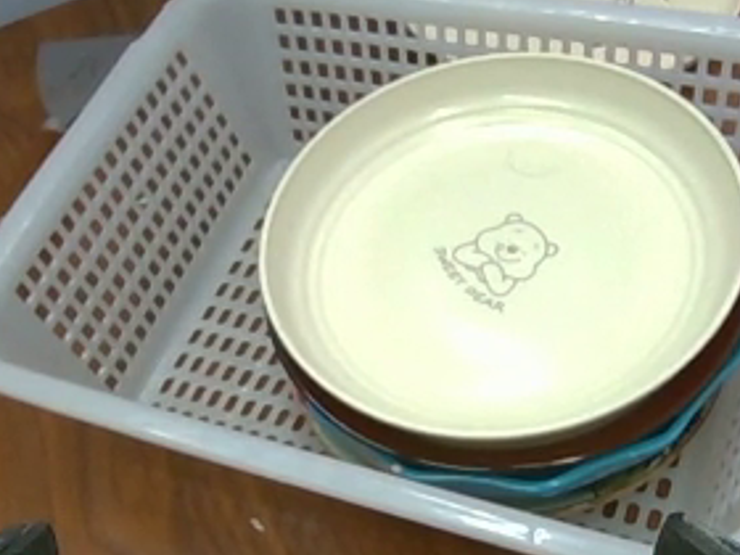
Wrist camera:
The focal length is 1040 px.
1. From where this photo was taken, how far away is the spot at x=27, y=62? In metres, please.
About 0.731 m.
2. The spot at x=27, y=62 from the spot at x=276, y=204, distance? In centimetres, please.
~35.5 cm
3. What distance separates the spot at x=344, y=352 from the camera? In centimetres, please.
I'd say 42.1 cm.
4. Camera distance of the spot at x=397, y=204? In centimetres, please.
That's 47.0 cm.
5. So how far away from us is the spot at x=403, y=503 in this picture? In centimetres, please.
The depth is 34.8 cm.
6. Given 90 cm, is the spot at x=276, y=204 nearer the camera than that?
Yep.
